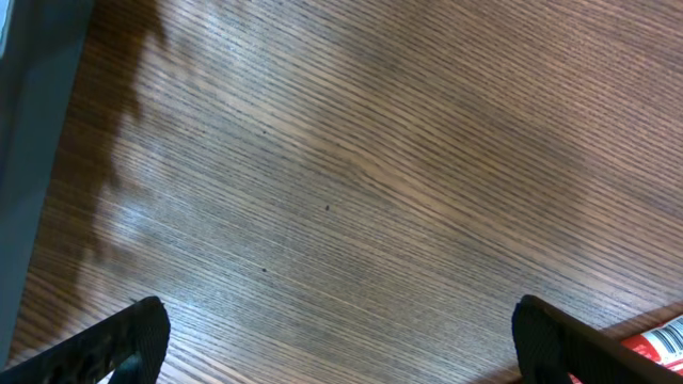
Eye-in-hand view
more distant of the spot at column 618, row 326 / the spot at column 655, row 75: The spot at column 618, row 326.
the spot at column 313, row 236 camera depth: 0.168m.
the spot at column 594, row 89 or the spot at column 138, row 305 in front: The spot at column 138, row 305.
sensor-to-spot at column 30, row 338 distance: 0.195m.
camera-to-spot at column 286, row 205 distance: 0.166m.
